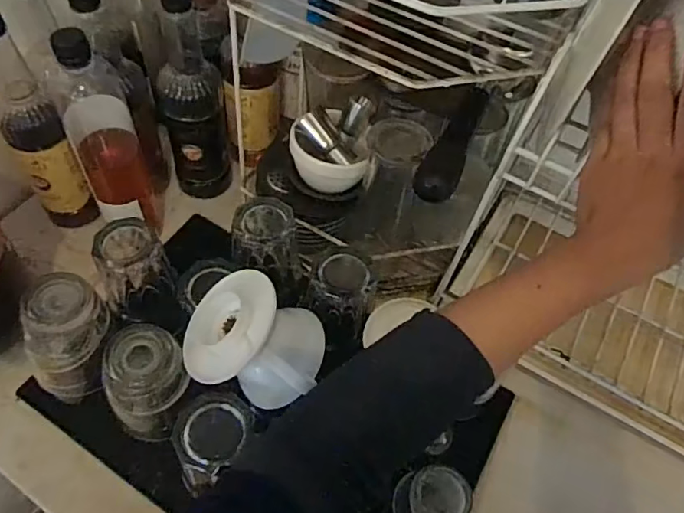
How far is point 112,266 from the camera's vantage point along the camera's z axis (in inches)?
19.35

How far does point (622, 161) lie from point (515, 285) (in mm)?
108

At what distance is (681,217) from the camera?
1.134 feet

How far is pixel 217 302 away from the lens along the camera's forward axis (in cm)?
44.0

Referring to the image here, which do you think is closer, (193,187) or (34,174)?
(34,174)

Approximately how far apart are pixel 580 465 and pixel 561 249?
1.011ft

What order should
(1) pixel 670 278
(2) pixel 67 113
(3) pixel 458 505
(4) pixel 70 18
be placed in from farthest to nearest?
(1) pixel 670 278
(4) pixel 70 18
(2) pixel 67 113
(3) pixel 458 505

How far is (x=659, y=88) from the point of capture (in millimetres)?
347

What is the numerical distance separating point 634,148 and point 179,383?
0.38 metres

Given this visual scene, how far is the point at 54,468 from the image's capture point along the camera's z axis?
518 millimetres

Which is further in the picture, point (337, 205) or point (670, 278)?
point (670, 278)

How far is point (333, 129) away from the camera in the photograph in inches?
22.27

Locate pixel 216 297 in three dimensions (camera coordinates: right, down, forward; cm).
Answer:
(-10.7, 3.5, 44.5)

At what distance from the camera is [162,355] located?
16.50 inches

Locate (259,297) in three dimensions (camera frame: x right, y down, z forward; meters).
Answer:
(-0.065, 0.032, 0.410)

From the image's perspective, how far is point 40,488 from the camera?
0.51 meters

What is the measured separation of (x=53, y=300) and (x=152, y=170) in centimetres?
26.3

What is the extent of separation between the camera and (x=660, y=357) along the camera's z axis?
585 mm

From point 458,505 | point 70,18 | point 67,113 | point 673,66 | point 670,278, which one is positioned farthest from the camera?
point 670,278

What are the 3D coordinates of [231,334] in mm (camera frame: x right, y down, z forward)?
(-85, 60, 405)

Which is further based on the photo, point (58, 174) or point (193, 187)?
point (193, 187)

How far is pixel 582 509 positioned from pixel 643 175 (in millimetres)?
361

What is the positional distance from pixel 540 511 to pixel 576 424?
103mm
